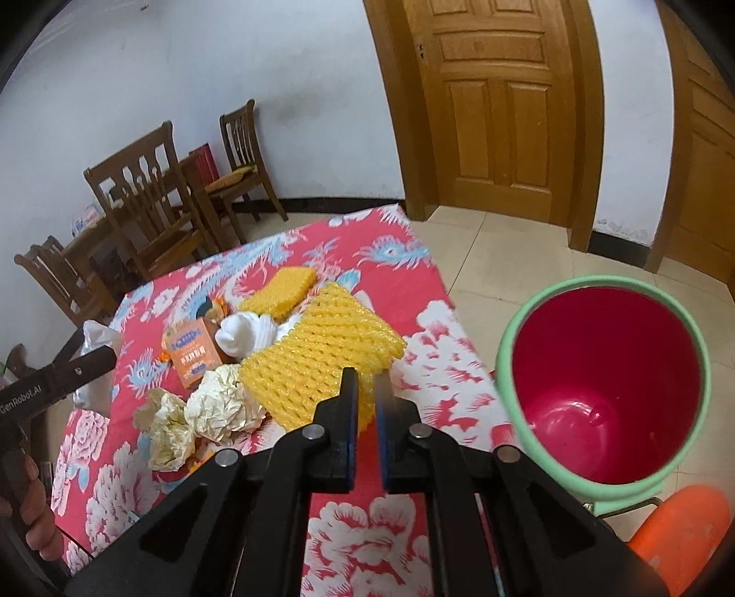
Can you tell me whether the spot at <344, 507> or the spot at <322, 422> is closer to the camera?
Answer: spot at <322, 422>
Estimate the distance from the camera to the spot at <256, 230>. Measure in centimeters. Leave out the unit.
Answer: 192.4
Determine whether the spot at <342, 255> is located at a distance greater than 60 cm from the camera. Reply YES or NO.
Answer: NO.
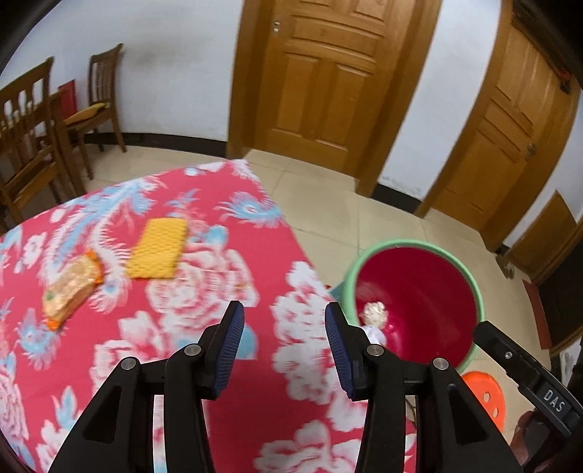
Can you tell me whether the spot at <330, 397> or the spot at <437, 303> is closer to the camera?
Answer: spot at <330, 397>
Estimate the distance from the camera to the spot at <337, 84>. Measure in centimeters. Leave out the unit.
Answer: 107.0
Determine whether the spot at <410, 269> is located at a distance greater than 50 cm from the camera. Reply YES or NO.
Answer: NO.
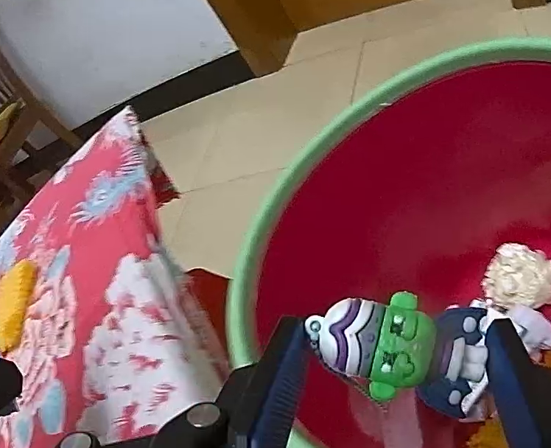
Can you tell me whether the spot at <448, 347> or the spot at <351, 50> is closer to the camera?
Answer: spot at <448, 347>
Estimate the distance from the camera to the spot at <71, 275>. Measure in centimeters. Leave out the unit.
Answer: 32.2
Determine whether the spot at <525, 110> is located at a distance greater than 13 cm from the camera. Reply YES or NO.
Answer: YES.
